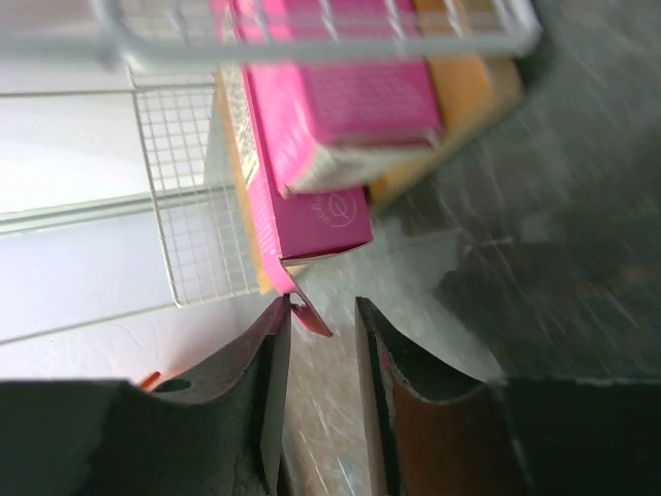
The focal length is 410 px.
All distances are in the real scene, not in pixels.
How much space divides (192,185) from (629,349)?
775mm

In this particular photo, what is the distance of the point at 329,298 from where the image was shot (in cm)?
23.2

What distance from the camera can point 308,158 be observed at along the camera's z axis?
0.305 feet

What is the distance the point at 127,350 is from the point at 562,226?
791 mm

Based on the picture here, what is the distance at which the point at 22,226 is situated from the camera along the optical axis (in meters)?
0.688

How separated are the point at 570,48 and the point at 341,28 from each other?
0.046m

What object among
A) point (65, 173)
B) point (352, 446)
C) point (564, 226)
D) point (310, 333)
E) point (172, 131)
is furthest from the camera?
point (65, 173)

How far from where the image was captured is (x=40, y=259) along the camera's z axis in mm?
707

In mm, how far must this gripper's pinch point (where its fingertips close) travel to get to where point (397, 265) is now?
33

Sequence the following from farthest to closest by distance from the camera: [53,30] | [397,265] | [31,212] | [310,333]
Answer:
[31,212]
[53,30]
[310,333]
[397,265]

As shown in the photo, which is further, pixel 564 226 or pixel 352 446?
pixel 352 446

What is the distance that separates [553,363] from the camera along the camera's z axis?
0.318ft

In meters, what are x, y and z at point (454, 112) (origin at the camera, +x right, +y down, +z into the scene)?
(0.028, -0.031, 0.090)

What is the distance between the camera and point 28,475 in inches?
1.16

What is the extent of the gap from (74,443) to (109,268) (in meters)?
0.808

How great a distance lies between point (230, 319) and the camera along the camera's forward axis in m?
0.750

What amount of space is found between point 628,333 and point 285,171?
0.280ft

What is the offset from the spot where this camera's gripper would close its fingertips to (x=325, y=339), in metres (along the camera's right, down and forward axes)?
(0.000, 0.037, 0.108)

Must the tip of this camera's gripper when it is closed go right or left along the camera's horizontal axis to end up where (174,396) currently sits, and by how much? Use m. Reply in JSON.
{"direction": "left", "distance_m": 0.020}

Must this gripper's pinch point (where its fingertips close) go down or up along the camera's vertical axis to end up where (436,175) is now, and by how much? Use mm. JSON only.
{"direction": "up", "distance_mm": 43}

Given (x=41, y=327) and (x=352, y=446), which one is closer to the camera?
(x=352, y=446)

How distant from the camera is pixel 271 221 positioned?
4.94 inches

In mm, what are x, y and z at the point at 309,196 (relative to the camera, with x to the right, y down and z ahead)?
(-6, -16, 126)

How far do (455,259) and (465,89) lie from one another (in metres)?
0.053

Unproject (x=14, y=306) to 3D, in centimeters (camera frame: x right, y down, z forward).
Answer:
(-53.9, 9.9, 68.5)

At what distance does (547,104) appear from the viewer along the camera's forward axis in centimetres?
8.4

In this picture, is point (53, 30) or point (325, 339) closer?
point (325, 339)
